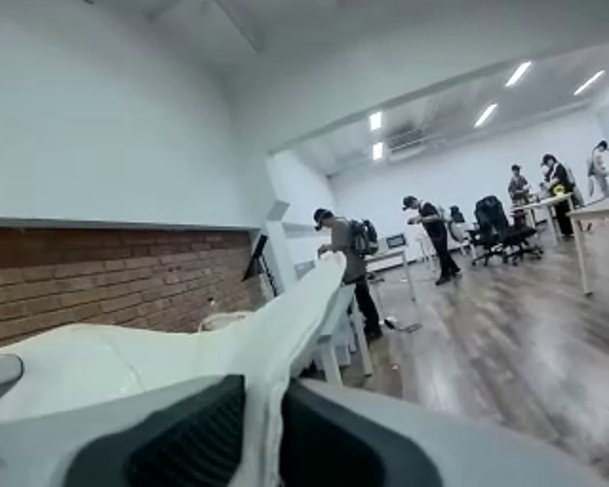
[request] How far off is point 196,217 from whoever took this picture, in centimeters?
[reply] 164.8
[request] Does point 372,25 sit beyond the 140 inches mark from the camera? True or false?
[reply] False.
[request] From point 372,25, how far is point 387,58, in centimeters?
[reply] 36.8
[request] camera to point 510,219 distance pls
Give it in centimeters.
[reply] 480.7
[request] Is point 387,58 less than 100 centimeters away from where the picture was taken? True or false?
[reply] False.
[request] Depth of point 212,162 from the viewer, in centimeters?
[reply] 201.7
